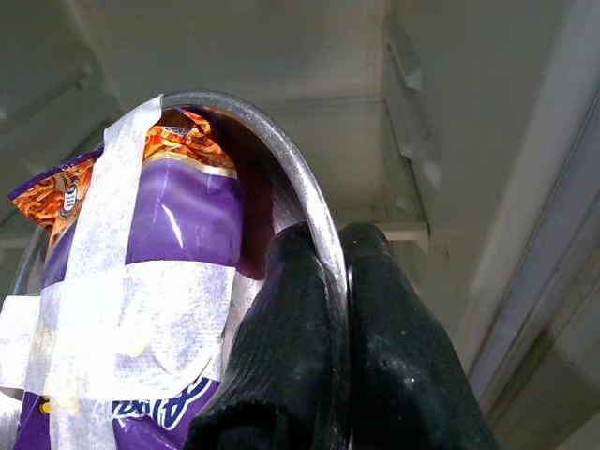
What's the camera depth reading for the purple snack packet located at (170, 235)?
About 109 mm
What's the camera depth reading for the surface at (428, 232)?
About 266 mm
What's the camera depth reading for the surface at (39, 375)?
About 119 mm
What's the camera depth reading for the surface at (335, 307)?
About 69 mm
What's the camera depth reading for the surface at (169, 155)?
About 119 mm
